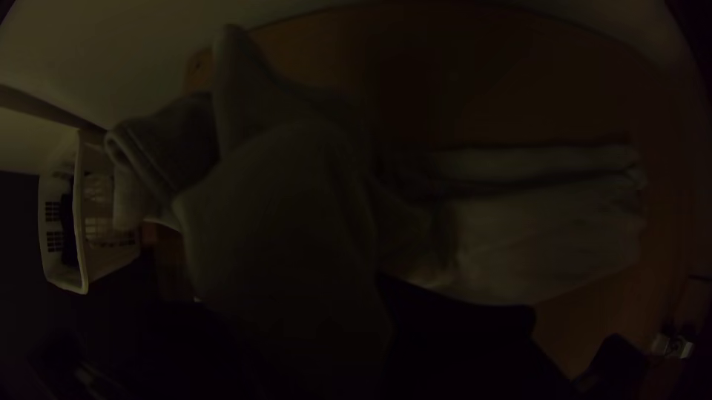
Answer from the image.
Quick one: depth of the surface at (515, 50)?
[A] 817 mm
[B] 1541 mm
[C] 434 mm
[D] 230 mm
[D] 230 mm
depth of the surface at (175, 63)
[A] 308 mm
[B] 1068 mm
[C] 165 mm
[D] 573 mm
[A] 308 mm
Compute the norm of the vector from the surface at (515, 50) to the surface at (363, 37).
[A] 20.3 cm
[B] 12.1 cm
[A] 20.3 cm
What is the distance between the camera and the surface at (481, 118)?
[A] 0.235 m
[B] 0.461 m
[A] 0.235 m
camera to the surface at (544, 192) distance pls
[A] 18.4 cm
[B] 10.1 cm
[A] 18.4 cm
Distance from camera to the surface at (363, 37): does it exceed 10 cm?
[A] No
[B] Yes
[B] Yes
